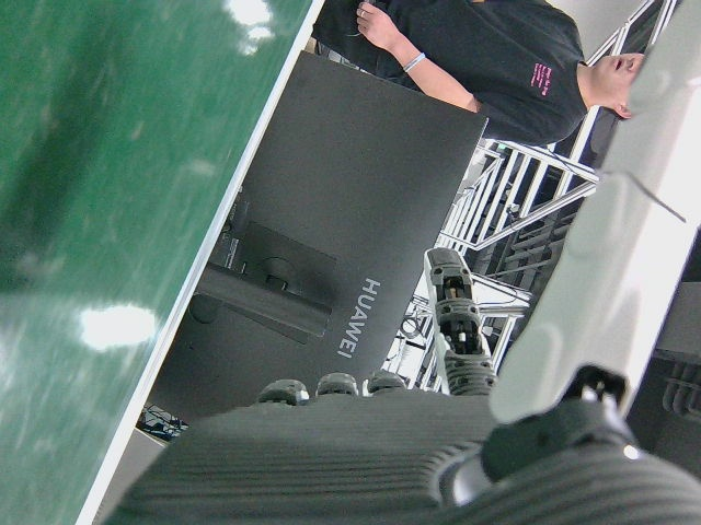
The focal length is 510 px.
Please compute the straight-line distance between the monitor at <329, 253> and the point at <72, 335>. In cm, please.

~44.8 centimetres

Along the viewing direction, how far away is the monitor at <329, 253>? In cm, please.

~60.6 centimetres

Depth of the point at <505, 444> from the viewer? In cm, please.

~7.3 centimetres

